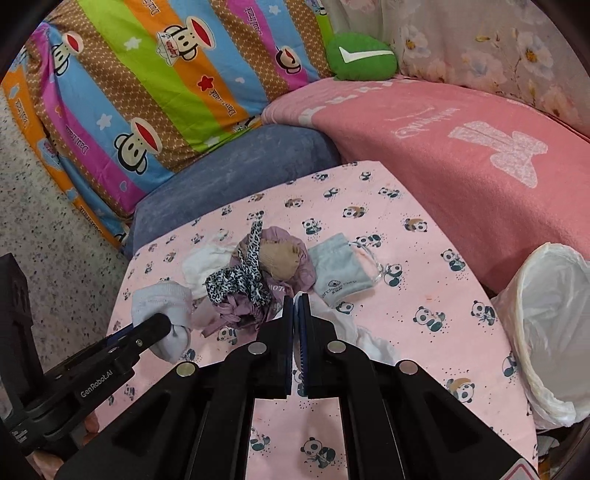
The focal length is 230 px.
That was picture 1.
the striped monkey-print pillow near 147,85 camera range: 515 millimeters
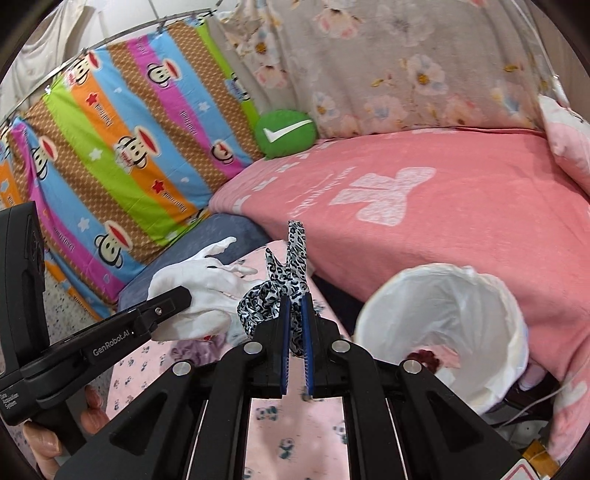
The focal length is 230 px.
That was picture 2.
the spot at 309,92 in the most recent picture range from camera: 966 millimeters
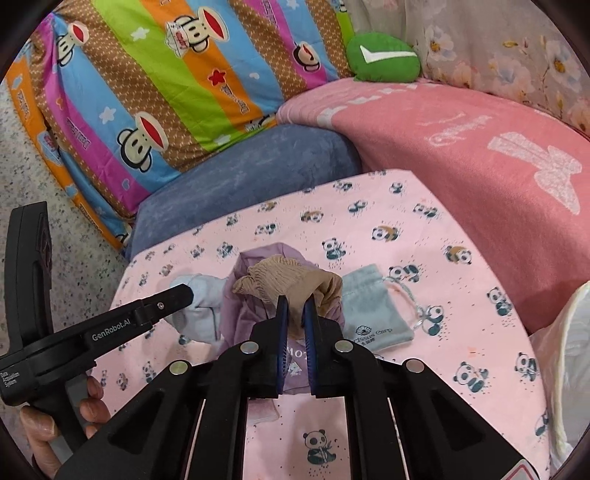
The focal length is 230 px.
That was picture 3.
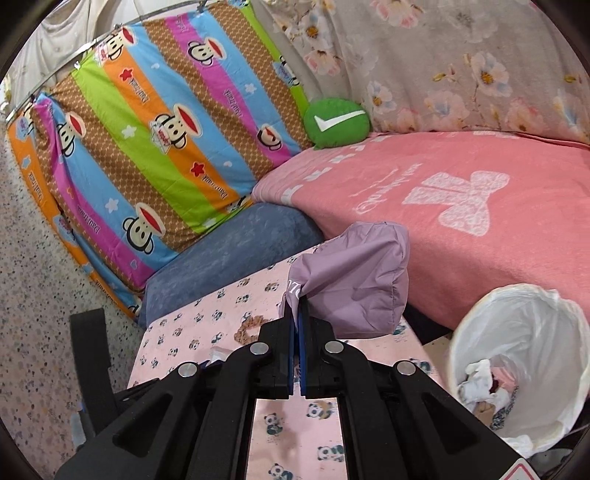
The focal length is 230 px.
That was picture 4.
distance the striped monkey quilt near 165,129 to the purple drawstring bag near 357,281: 976 millimeters
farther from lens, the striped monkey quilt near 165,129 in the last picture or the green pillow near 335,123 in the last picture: The green pillow
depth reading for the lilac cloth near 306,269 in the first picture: 258 millimeters
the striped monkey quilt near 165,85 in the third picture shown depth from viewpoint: 520 millimeters
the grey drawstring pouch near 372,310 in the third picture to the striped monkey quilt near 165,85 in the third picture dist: 844 millimeters
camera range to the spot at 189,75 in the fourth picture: 695 millimeters
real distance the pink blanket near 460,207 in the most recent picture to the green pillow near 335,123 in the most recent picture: 884 millimeters
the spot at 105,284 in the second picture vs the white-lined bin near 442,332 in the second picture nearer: The white-lined bin near 442,332 in the second picture
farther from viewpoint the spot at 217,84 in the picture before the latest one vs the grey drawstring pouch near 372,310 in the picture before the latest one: The spot at 217,84 in the picture before the latest one
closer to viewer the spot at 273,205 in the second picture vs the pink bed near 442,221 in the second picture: The pink bed near 442,221 in the second picture
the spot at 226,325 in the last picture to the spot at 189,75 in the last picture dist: 996 millimeters
